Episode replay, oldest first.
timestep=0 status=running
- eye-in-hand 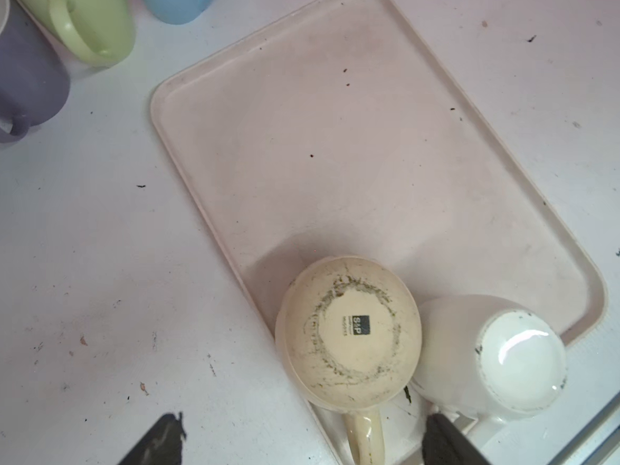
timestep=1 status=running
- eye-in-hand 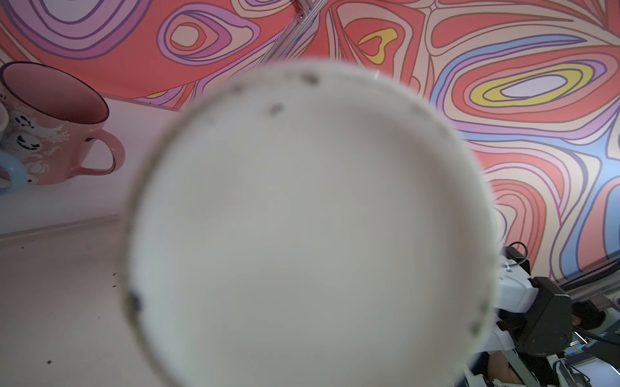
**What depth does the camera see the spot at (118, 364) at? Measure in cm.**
25.2 cm

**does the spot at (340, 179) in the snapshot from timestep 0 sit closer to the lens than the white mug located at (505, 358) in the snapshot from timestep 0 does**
no

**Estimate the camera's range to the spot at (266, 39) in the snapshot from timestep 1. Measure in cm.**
67.3 cm

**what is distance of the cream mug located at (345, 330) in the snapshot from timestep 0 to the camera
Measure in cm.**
21.4 cm

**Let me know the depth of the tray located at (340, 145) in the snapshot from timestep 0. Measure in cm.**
34.0 cm

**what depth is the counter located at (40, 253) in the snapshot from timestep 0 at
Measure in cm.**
30.4 cm

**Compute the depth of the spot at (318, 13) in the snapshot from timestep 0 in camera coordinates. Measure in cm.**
37.4 cm

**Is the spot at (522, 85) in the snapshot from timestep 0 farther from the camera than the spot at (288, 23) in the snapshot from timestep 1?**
no

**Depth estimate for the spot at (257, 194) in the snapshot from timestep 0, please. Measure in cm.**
32.4 cm

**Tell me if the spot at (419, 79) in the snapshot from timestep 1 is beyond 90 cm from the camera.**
no

